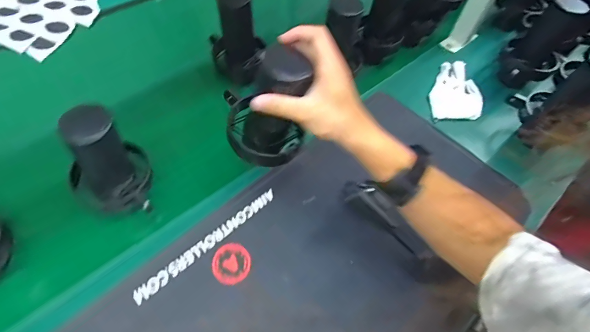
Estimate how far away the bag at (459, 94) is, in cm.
70.1
